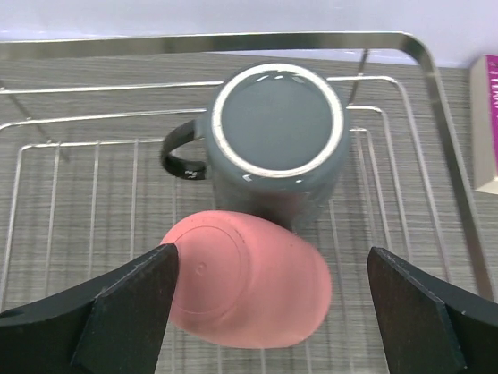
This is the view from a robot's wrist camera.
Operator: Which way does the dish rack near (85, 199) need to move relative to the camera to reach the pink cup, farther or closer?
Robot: Closer
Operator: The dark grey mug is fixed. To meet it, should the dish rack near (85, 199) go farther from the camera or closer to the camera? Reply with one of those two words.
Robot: Closer
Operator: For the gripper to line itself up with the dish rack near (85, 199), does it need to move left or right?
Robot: Left
